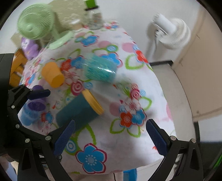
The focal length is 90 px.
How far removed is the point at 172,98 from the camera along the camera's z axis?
907 millimetres

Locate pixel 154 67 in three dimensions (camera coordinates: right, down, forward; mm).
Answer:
(648, -406, 1080)

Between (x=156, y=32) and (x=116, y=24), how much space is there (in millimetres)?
285

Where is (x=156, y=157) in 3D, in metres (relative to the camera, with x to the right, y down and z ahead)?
(0.119, 0.163, 0.154)

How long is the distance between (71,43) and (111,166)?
0.510 m

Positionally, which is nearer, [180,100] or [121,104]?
[121,104]

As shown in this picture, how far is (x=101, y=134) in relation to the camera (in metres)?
0.193

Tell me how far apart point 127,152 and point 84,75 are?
0.707 feet

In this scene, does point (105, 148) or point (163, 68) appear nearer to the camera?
point (105, 148)

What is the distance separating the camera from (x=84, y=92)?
174 millimetres

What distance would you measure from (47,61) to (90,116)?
1.234 ft

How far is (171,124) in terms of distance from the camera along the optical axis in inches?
7.03

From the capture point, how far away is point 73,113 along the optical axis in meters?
0.163

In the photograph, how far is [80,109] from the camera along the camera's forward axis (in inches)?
6.40

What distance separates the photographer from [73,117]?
0.533 ft

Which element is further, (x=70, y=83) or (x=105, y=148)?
(x=70, y=83)

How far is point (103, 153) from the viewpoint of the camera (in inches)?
6.91
